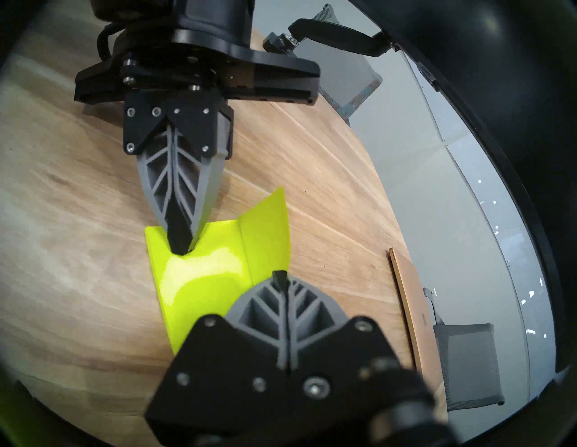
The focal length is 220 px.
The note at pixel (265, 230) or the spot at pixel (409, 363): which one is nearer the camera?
The note at pixel (265, 230) is the nearer one.

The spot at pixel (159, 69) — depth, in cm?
The spot at pixel (159, 69) sits about 8.8 centimeters away.

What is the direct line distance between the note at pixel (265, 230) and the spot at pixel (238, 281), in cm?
I'd say 4.1 centimeters.

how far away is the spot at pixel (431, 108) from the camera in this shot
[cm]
Approximately 211.3 centimeters.

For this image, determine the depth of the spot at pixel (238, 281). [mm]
Close to 151 millimeters.

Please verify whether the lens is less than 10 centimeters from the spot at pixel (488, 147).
no

